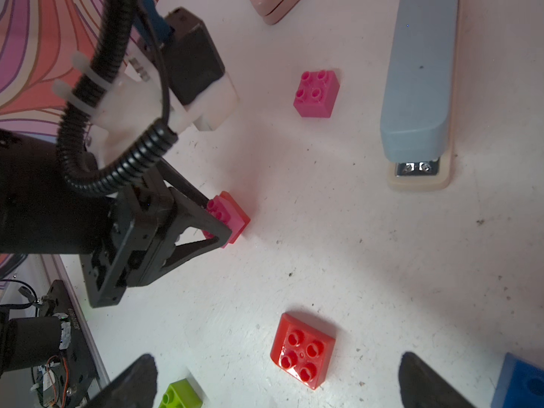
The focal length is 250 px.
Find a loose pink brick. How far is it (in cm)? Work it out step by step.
Position in the image: (316, 93)
Edges: (298, 87), (335, 99)
Size in pixels = √((335 - 298)² + (99 - 87)²) = 39 px
Actual size ≈ 3.6 cm
Distance from the camera = focal length × actual size / size in pixels = 250 × 3.6 / 39 = 23.1 cm
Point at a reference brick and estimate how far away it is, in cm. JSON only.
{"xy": [241, 217], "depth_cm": 24.5}
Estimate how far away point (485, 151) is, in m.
0.172
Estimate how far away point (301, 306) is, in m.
0.214
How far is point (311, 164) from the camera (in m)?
0.238
